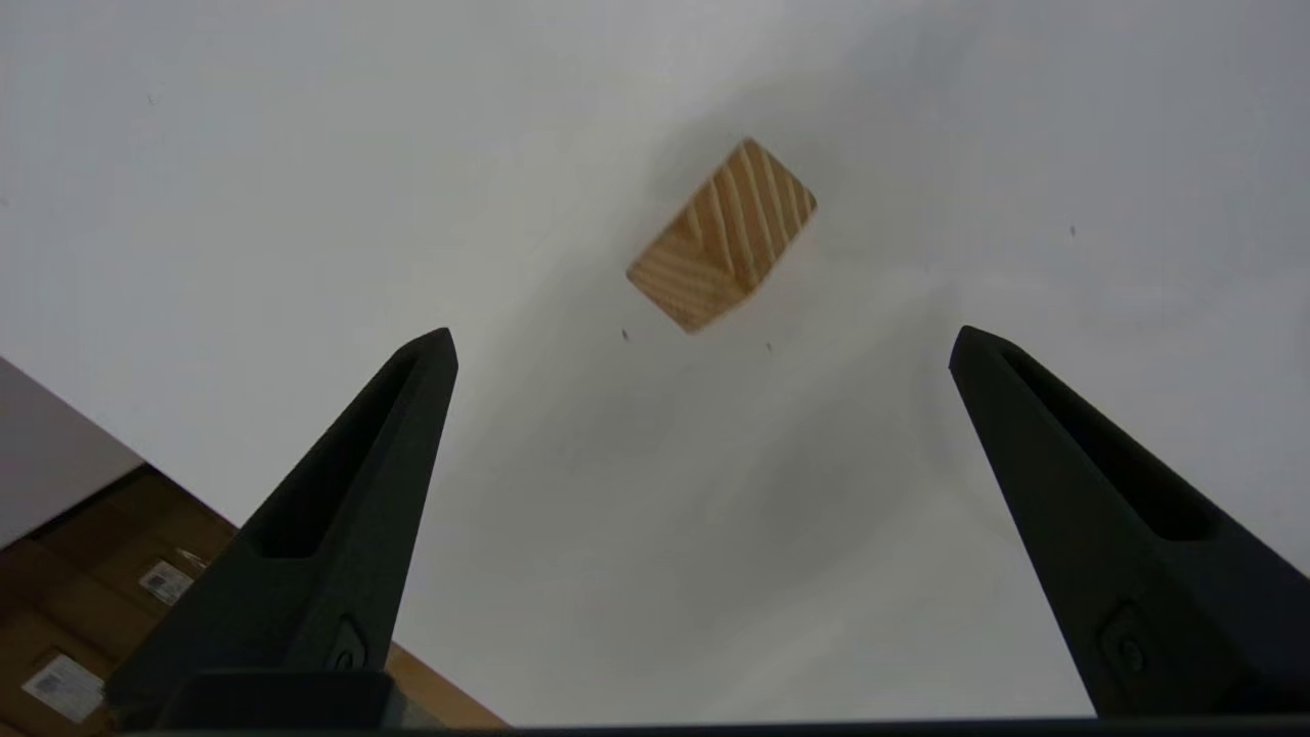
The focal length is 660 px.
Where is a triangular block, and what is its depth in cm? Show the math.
Location: (723, 236)
Opposite edges: (663, 311), (788, 170)
Apparent size = sqrt((788 - 663)**2 + (311 - 170)**2) = 188 px
True size ~ 4.8 cm
Distance = focal length * true size / apparent size = 660 * 4.8 / 188 = 16.9 cm
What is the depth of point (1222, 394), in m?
0.173
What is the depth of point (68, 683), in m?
0.650
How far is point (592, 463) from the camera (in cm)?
20.1
